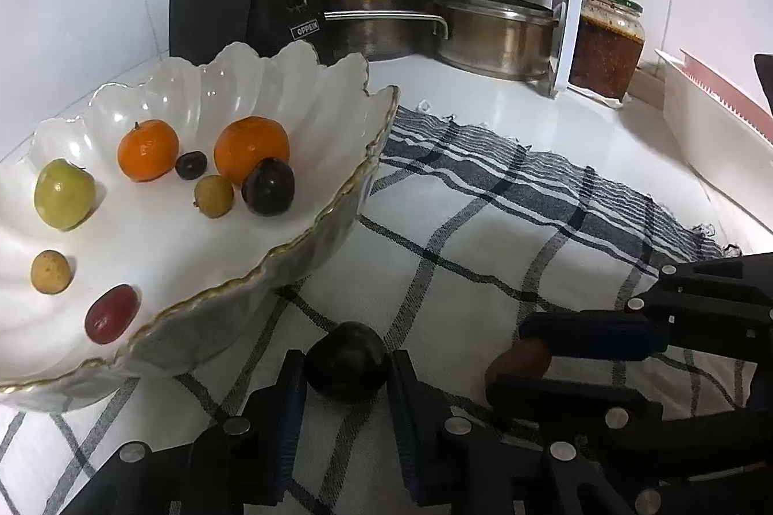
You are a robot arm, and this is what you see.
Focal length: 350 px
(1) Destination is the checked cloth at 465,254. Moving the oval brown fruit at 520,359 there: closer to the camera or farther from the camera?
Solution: farther
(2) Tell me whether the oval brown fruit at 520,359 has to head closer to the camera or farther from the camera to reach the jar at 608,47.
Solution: farther
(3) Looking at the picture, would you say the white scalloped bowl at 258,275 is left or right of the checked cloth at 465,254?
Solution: left
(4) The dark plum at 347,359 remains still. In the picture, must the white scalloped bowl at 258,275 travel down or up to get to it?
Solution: down
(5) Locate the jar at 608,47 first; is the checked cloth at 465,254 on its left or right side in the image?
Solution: left
